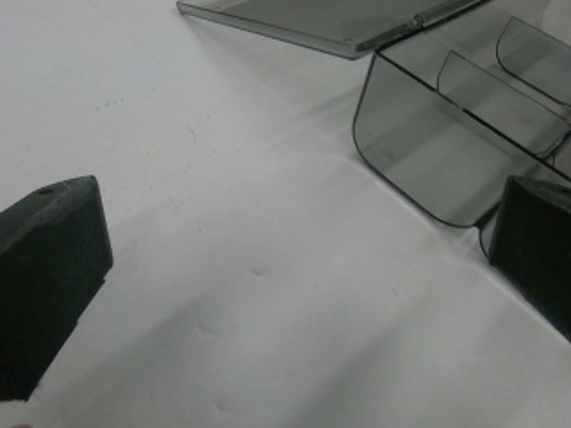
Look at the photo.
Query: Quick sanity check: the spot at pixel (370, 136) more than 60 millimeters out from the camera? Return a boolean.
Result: true
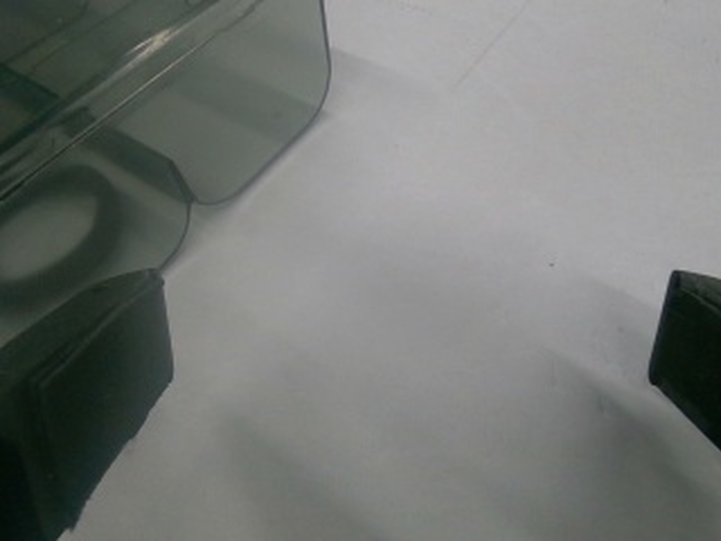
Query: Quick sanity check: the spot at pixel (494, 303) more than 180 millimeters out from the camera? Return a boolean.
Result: false
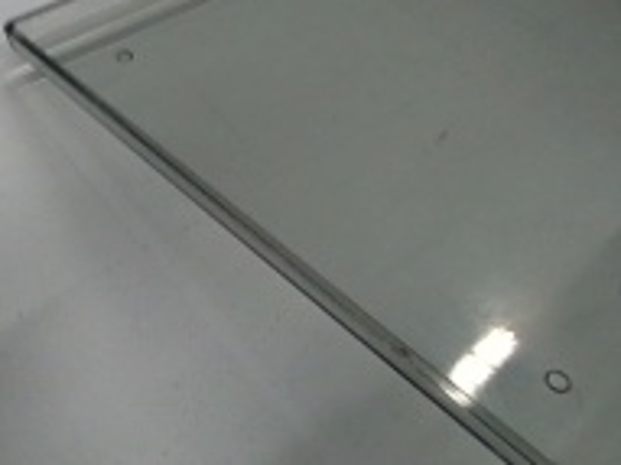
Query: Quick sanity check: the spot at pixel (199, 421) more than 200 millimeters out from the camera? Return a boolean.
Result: false
